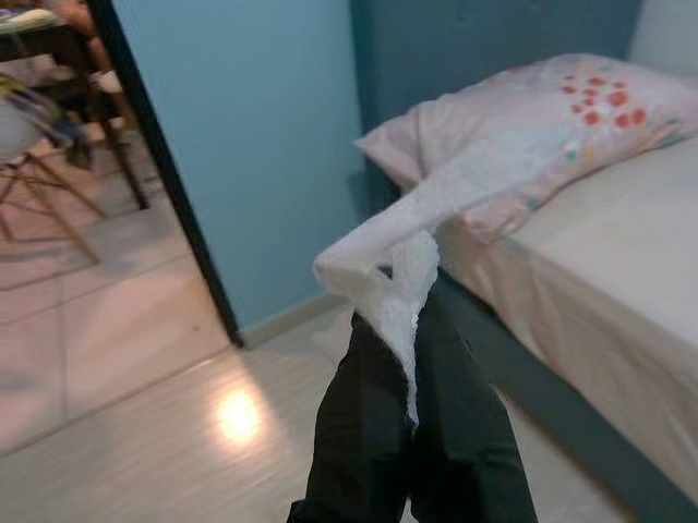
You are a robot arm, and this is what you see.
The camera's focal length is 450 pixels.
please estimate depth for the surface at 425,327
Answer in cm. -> 7.1 cm
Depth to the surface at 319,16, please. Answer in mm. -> 849 mm
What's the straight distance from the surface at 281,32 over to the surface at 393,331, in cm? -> 89.0 cm
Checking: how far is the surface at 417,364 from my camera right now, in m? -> 0.067 m
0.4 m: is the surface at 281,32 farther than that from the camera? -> yes
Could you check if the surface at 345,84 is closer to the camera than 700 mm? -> no
